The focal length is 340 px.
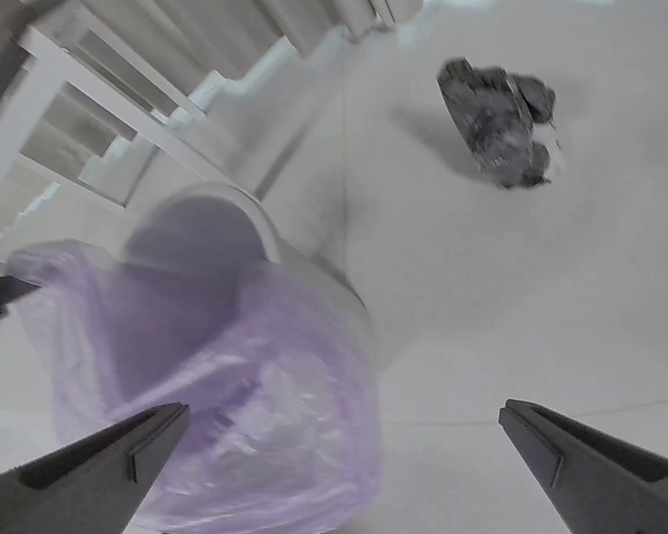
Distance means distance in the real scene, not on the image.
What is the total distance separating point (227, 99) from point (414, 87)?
0.48m

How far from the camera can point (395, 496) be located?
0.34 meters

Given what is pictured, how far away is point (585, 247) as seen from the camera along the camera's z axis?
326 millimetres

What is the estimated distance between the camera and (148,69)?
60.7 cm

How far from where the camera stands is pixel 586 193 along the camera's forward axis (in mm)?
339

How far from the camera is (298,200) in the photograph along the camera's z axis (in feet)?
1.77

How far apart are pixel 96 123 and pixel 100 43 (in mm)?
385

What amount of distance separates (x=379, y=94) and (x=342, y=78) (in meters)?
0.10

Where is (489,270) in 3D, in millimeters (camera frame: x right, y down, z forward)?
(183, 5, 373)

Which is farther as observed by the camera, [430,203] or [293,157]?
[293,157]

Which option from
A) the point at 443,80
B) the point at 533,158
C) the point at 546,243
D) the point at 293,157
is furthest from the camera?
the point at 293,157

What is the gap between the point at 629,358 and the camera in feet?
0.90

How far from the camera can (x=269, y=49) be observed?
2.258 ft

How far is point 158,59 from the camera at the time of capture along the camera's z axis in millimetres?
686

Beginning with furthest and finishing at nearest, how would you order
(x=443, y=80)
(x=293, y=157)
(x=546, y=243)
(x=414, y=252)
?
(x=293, y=157) → (x=414, y=252) → (x=546, y=243) → (x=443, y=80)

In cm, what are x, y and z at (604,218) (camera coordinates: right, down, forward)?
(31.5, -5.1, 32.1)

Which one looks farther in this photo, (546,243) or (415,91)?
(415,91)

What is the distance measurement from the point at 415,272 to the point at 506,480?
0.858 feet

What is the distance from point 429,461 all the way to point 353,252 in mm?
280

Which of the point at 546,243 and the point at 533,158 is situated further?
the point at 546,243

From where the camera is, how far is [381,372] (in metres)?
0.40

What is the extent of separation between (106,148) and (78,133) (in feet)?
0.35

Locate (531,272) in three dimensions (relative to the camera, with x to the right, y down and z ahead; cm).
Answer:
(22.5, 0.8, 35.0)
